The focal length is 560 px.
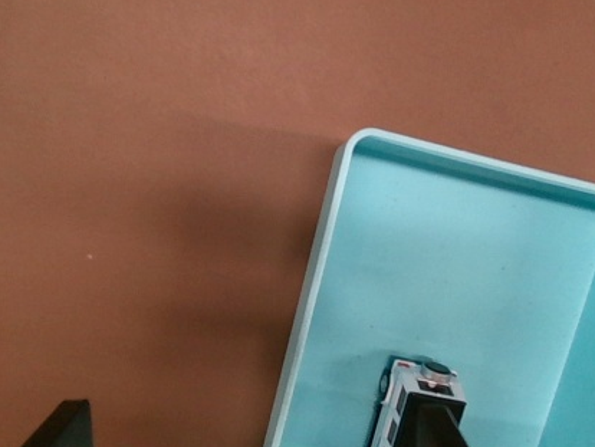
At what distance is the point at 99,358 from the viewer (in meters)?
0.423

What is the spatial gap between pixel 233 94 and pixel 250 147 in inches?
1.56

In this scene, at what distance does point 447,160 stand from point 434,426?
244 mm

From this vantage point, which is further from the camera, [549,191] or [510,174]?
[549,191]

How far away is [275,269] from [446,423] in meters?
0.291

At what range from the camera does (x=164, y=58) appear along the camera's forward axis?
389mm

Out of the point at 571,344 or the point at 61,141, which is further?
the point at 571,344

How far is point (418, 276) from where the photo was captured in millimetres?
428

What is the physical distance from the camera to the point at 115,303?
417 mm

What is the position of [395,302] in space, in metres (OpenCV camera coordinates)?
(0.076, 0.061, 0.430)

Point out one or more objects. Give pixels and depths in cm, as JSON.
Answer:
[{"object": "jeep", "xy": [395, 446], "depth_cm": 39.4}]

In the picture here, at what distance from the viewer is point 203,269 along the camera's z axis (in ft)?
1.368

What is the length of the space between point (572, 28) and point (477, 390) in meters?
0.287

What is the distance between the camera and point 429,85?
40.5 centimetres

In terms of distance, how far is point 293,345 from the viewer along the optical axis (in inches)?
13.46

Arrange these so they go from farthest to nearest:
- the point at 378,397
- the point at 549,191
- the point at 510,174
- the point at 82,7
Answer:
the point at 378,397 → the point at 549,191 → the point at 82,7 → the point at 510,174

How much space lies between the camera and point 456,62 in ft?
1.324

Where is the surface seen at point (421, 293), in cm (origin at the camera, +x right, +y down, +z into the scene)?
(9.6, 5.4, 43.1)
